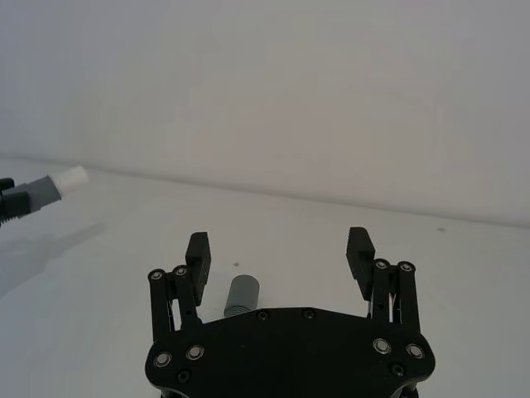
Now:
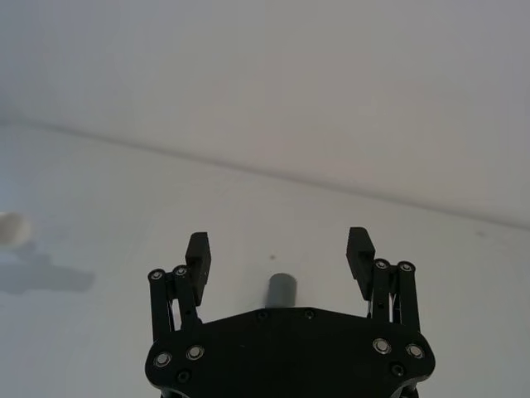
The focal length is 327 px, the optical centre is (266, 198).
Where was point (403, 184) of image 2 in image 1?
[359, 187]
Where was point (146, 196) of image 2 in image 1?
[105, 213]
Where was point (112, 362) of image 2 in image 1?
[57, 378]
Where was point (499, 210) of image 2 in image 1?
[450, 204]
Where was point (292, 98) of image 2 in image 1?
[246, 110]
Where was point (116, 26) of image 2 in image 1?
[73, 50]
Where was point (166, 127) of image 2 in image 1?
[127, 147]
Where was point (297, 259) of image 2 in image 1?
[257, 262]
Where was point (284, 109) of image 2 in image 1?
[239, 121]
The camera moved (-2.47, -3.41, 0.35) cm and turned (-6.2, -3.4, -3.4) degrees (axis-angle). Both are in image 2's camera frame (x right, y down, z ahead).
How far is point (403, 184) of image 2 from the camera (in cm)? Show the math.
Match in image 1: (359, 187)
Lens distortion: small
Without the rotation = (359, 187) rotated by (6.2, 3.4, 3.4) degrees = (383, 157)
Shift in y = 157 − 184 = -27 px
Pixels from centre = 157 − 198 = -41 px
Depth = (focal length × move down − pixels from centre × move ahead) ÷ shift = (327 × (-3.41) − (-41) × 0.35) ÷ (-27) = (-1115.07 − (-14.35)) ÷ (-27) = -1100.72 ÷ (-27) = 40.8 cm
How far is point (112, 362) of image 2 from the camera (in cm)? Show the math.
Match in image 1: (57, 378)
Lens distortion: small
Without the rotation = (57, 378) rotated by (6.2, 3.4, 3.4) degrees = (84, 318)
Shift in y = 318 − 362 = -44 px
Pixels from centre = 318 − 198 = 120 px
Depth = (focal length × move down − pixels from centre × move ahead) ÷ shift = (327 × (-3.41) − 120 × 0.35) ÷ (-44) = (-1115.07 − 42) ÷ (-44) = -1157.07 ÷ (-44) = 26.3 cm
